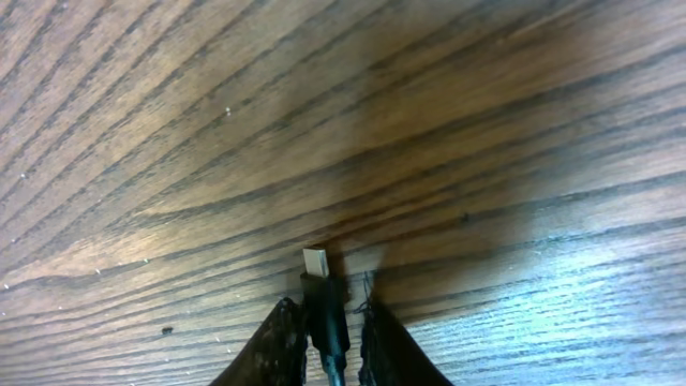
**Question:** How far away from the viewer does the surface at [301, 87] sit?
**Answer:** 79 mm

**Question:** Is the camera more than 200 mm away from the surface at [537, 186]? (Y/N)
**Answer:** N

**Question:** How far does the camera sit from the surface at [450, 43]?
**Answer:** 68 mm

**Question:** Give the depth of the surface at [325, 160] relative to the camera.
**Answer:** 84 mm

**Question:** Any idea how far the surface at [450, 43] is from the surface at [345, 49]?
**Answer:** 21 mm

